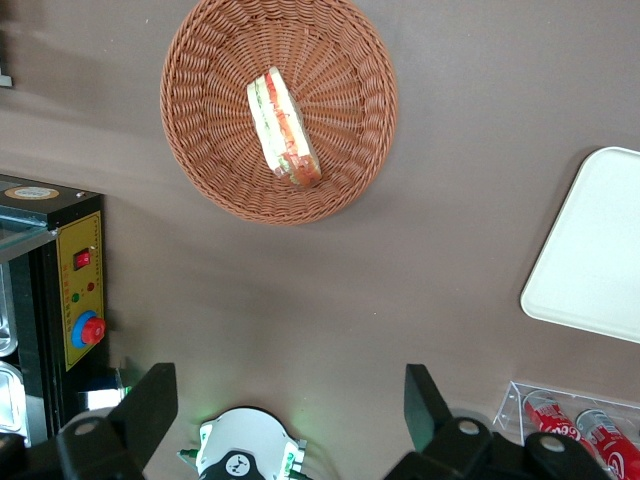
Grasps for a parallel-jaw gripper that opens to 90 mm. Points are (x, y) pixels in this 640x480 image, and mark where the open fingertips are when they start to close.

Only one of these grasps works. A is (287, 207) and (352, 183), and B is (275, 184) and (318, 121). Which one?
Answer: B

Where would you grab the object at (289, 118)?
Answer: [[249, 149], [317, 120]]

